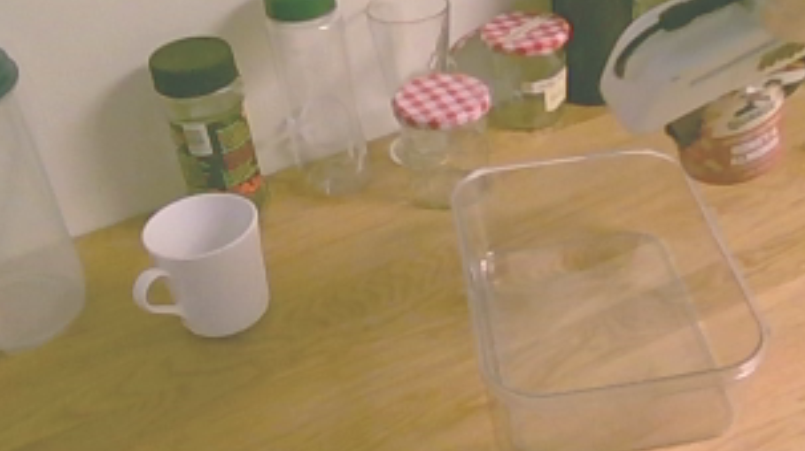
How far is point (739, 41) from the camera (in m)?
0.508
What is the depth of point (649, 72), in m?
0.504
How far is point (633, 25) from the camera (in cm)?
50.7
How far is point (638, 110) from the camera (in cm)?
52.7
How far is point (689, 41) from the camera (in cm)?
50.1
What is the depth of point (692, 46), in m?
0.501
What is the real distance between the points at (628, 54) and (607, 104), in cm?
6.3
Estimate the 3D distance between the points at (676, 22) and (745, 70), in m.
0.080
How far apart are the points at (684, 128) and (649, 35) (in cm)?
13.9
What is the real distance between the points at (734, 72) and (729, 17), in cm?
4.7
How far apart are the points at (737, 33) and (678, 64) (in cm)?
3.3
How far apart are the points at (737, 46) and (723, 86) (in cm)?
4.8
